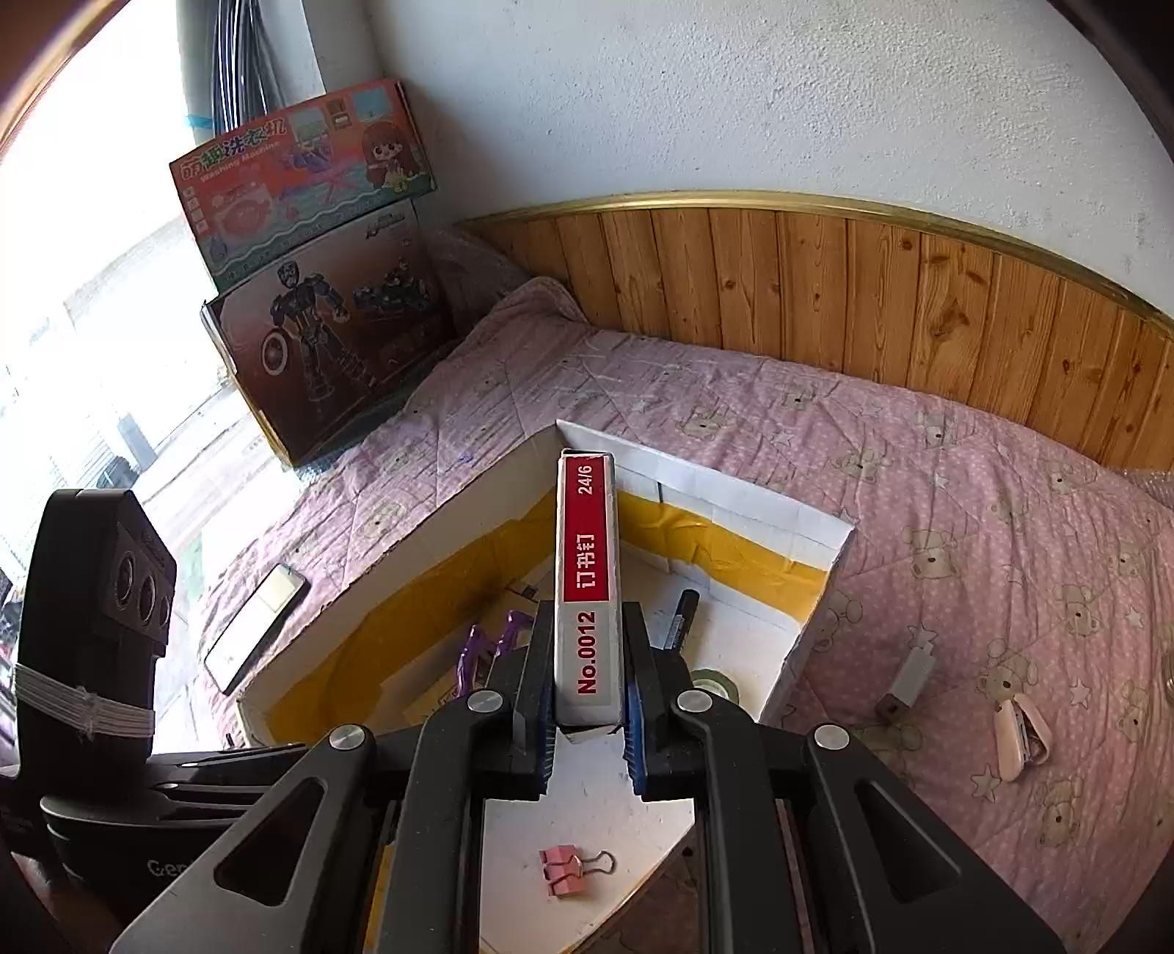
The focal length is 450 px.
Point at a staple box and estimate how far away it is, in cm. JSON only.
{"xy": [588, 573], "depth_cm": 10.3}
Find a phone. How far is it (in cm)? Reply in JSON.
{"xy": [257, 628], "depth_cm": 39.6}
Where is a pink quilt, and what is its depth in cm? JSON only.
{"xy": [954, 529], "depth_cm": 30.5}
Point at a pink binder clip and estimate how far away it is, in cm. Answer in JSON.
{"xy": [566, 870], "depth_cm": 19.0}
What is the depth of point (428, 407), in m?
0.658
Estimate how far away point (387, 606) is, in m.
0.269
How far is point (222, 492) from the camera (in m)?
2.420
